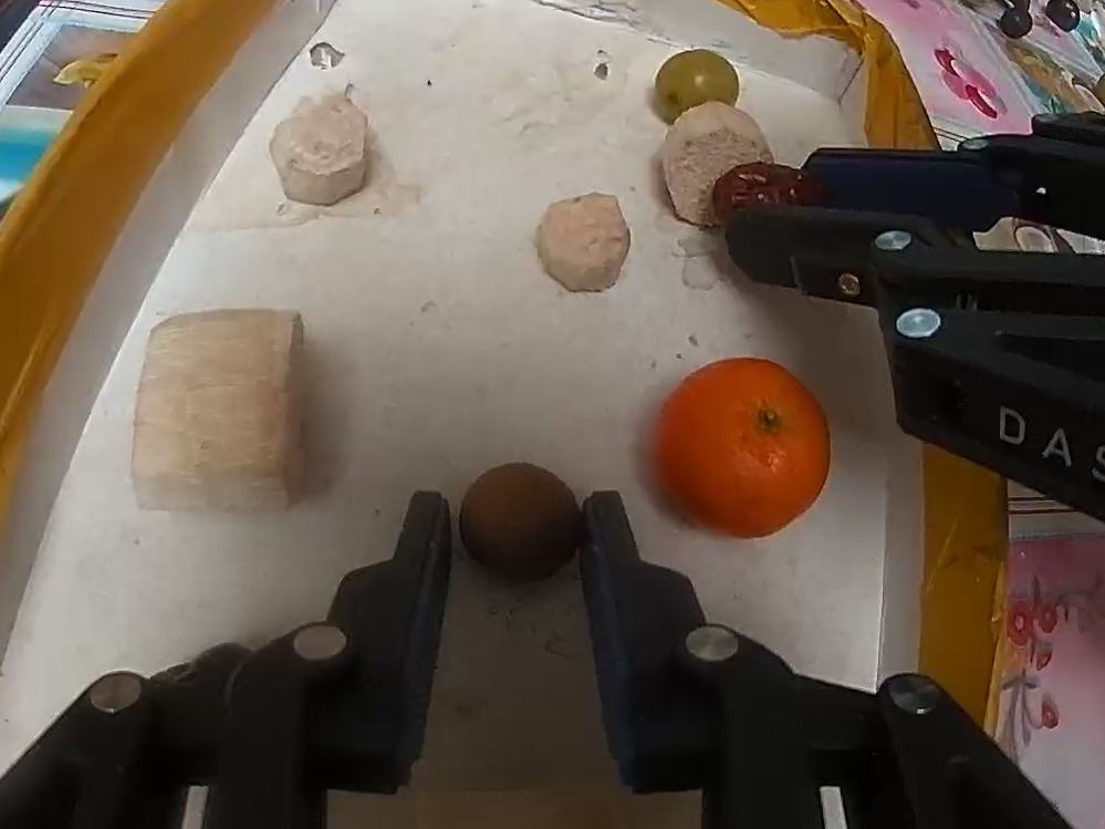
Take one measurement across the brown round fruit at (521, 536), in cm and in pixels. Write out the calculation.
Actual span ≈ 2.2 cm
Opposite edges: (513, 462), (526, 582)
Apparent span = √((526 - 513)² + (582 - 462)²) = 121 px
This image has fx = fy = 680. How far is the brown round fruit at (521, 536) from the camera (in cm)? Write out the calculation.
Depth = focal length · actual span / apparent span = 680 · 2.2 / 121 = 12.4 cm
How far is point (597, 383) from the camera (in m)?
0.148
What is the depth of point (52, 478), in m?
0.115
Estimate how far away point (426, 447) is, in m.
0.136
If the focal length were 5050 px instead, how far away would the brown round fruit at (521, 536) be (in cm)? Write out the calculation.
Depth = focal length · actual span / apparent span = 5050 · 2.2 / 121 = 91.8 cm
